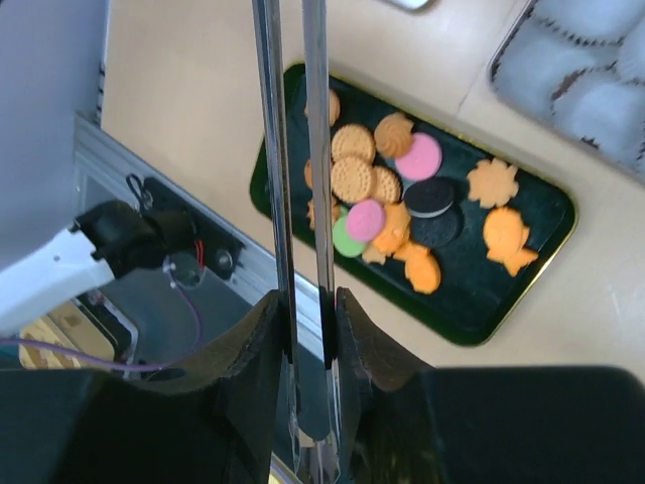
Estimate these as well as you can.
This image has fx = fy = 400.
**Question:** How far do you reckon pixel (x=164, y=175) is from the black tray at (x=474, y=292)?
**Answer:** ~465 millimeters

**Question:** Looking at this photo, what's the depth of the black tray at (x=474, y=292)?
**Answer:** ~393 millimeters

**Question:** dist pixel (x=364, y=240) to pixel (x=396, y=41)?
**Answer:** ~190 millimeters

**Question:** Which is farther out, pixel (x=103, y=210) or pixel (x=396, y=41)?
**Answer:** Pixel (x=103, y=210)

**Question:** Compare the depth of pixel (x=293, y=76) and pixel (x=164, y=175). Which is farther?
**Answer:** Pixel (x=164, y=175)

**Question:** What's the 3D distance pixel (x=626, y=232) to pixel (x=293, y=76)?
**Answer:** ~345 millimeters

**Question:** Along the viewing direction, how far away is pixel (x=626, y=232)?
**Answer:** ~314 millimeters

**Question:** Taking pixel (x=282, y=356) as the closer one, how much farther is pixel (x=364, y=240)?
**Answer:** ~262 millimeters

